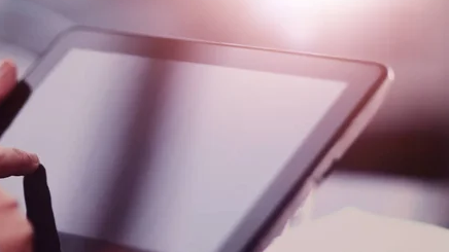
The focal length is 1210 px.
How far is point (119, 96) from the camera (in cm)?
88.8
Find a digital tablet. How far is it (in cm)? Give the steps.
Position in the image: (176, 148)
Endpoints: (0, 182), (368, 120)
Size in pixels = sqrt((368 - 0)**2 + (182 - 120)**2) = 373 px
Actual size ~ 26.0 cm
Distance = focal length * actual size / size in pixels = 1210 * 26.0 / 373 = 84.3 cm
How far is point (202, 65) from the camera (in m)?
0.88
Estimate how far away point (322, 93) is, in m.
0.83
